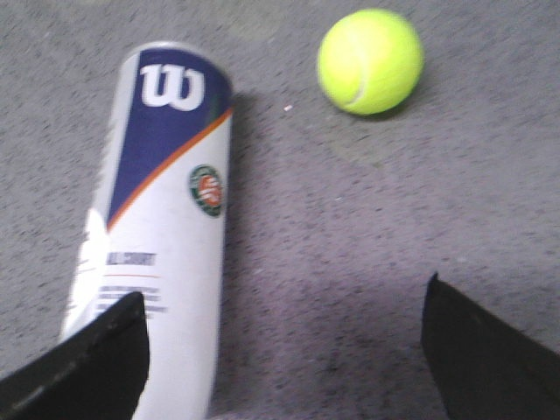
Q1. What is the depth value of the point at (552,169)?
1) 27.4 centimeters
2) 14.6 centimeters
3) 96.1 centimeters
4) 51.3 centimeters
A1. 1) 27.4 centimeters

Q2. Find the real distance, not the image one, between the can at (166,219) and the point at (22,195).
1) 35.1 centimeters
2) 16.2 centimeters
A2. 2) 16.2 centimeters

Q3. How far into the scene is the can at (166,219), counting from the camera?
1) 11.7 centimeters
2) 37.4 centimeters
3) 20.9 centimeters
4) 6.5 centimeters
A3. 3) 20.9 centimeters

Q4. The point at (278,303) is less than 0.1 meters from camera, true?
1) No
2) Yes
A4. 1) No

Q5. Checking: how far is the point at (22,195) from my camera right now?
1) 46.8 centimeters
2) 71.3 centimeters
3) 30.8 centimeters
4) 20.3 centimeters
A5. 3) 30.8 centimeters

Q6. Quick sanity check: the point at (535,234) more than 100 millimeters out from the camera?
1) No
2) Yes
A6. 2) Yes

